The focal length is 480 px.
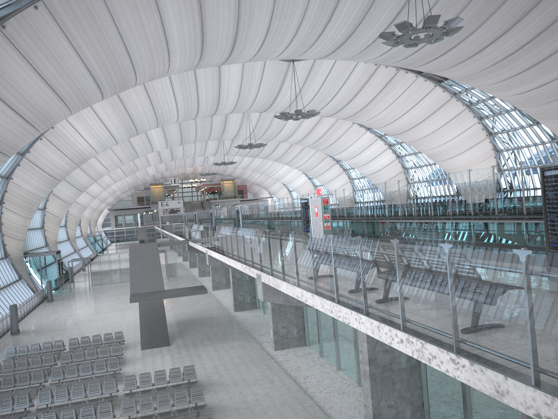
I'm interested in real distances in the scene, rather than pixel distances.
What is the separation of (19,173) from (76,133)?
5.53 meters

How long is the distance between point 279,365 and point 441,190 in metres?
10.3

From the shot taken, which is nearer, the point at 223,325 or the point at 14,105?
the point at 14,105

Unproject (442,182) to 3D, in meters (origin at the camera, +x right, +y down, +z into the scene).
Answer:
(5.05, -0.83, 14.90)

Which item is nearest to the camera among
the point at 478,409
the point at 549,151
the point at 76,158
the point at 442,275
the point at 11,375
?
the point at 442,275

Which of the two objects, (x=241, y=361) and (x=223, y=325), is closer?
(x=241, y=361)

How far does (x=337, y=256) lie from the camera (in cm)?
727

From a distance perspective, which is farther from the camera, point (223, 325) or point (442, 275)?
point (223, 325)

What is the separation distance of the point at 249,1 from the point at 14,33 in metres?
11.3

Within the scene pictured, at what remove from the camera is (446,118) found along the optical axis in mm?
50098

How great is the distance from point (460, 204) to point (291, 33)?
18.7 m

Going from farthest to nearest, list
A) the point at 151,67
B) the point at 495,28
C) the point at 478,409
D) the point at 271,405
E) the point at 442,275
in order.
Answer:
the point at 495,28
the point at 151,67
the point at 271,405
the point at 478,409
the point at 442,275

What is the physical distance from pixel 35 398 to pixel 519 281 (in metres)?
18.4

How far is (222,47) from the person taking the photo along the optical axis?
94.0ft

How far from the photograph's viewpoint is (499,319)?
4.02 meters

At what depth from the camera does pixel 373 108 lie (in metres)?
50.2

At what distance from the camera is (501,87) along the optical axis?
37.3 m

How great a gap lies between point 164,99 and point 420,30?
25.9 meters

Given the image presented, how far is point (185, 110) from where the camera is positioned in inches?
1781

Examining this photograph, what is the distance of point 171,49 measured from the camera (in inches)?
1058

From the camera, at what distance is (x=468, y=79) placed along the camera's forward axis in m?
37.9

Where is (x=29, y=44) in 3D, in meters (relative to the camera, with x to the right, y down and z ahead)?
(-11.28, -7.44, 21.81)

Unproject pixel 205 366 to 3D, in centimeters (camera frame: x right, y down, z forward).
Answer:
(-318, 675, 2081)
